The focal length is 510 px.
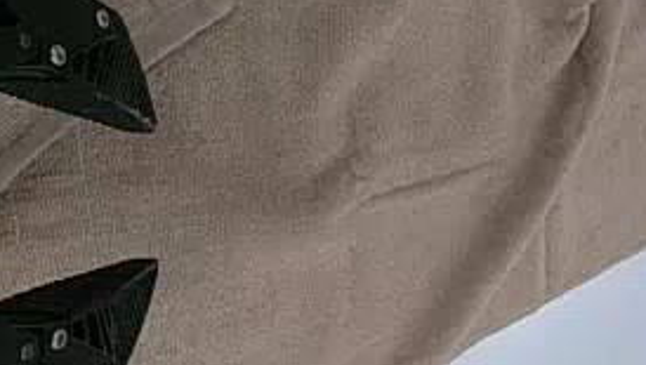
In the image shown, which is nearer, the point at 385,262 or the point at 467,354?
the point at 385,262

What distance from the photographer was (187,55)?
0.246m

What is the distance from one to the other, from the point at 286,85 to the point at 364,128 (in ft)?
0.180

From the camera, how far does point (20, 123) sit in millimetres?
222

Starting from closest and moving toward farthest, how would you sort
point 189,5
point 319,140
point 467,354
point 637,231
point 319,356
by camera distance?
point 189,5 < point 319,140 < point 319,356 < point 467,354 < point 637,231

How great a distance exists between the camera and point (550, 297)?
424mm

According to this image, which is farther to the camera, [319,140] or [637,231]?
[637,231]

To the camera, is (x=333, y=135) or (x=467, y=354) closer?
(x=333, y=135)

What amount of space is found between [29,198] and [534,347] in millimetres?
400

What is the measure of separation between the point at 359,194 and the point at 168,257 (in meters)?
0.115

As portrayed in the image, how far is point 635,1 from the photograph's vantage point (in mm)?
376

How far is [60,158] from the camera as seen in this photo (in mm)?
232

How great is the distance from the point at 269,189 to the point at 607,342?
40.1 cm

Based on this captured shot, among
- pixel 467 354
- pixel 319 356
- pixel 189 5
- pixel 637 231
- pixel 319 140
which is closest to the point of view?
pixel 189 5

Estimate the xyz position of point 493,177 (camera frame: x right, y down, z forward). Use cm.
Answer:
(12.0, -0.3, 35.5)

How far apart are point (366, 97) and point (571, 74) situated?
0.172 m

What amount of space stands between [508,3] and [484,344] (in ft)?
0.845

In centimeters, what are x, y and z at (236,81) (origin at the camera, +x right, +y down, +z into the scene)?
(-4.3, -5.1, 25.9)

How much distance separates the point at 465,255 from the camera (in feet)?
1.190

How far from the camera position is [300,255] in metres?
0.302

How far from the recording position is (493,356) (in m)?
0.414

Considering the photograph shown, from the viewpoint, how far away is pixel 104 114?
0.559 ft

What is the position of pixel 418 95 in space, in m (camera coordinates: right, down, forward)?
(0.058, -0.053, 0.310)
